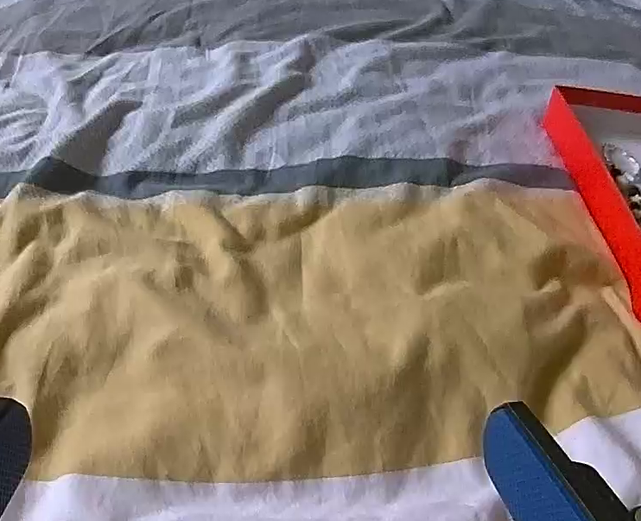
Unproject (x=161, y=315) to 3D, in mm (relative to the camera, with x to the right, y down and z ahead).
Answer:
(-72, 25, 234)

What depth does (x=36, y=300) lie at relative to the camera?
239mm

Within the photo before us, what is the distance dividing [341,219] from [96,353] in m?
0.150

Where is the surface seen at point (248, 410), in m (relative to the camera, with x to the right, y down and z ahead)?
(-0.028, 0.060, 0.205)

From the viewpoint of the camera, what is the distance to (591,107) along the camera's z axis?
0.381 metres

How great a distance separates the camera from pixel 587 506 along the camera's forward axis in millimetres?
72

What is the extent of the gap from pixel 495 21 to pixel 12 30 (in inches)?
20.57

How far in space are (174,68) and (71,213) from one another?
18.0cm

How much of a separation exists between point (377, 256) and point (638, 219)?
202mm

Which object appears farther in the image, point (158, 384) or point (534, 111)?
point (534, 111)

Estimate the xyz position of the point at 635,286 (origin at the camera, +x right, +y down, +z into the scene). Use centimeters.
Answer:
(18.6, 1.6, 27.4)

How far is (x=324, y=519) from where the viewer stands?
0.179 meters

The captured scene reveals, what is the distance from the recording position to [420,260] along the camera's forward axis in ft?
0.896

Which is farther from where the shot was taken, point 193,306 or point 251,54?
point 251,54

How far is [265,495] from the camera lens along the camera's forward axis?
18.8cm

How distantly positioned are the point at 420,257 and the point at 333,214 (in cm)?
5.7

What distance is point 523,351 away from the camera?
232mm

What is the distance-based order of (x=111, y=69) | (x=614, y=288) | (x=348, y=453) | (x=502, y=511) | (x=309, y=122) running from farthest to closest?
(x=111, y=69) → (x=309, y=122) → (x=614, y=288) → (x=348, y=453) → (x=502, y=511)

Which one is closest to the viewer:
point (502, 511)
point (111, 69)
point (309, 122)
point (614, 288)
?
point (502, 511)

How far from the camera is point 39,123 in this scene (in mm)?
339

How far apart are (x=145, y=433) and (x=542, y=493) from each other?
0.161m

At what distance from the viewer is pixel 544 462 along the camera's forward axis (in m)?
0.087
